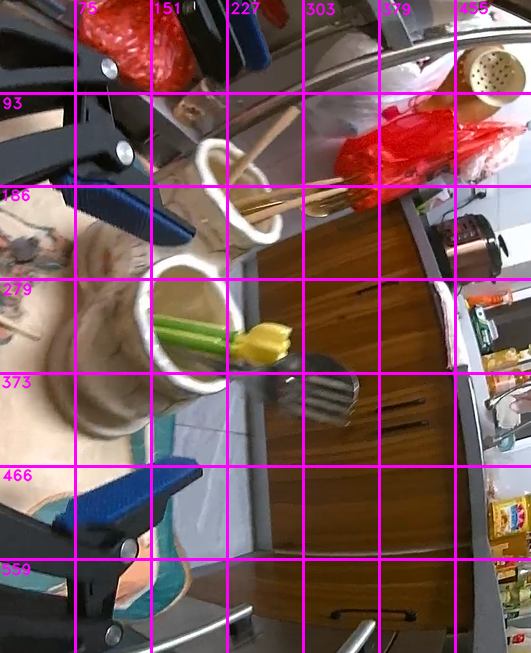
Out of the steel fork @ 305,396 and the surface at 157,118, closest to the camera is the steel fork @ 305,396.
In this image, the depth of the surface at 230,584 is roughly 60.6 cm.
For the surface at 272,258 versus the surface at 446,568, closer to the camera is the surface at 446,568.
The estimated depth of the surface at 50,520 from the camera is 15.6 cm.
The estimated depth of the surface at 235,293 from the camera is 135.6 cm.
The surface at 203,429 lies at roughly 100.3 cm from the camera.
